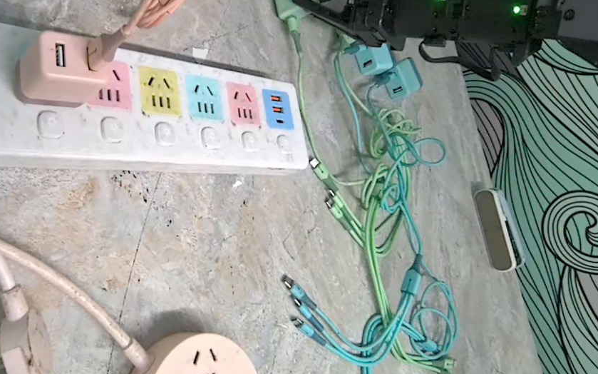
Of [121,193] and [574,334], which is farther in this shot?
[574,334]

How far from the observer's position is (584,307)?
825 mm

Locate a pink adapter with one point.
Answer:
[55, 68]

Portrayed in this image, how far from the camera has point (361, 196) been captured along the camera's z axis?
544 mm

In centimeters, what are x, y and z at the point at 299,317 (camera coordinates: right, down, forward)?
(-0.5, 10.4, 43.8)

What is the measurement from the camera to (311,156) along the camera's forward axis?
497 millimetres

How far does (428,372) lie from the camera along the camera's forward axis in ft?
1.861

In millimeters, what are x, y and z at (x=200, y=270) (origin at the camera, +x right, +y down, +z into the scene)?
(-78, 59, 365)

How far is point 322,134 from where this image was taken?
0.522 m

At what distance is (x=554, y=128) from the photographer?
843mm

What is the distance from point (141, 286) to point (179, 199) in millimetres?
70

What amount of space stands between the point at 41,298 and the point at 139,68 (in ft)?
0.513

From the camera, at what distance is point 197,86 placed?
361mm

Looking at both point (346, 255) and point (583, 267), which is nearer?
point (346, 255)

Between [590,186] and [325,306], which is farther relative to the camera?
[590,186]

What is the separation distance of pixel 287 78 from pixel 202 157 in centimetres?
18.2

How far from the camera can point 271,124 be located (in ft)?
1.369

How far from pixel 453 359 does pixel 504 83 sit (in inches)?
18.61
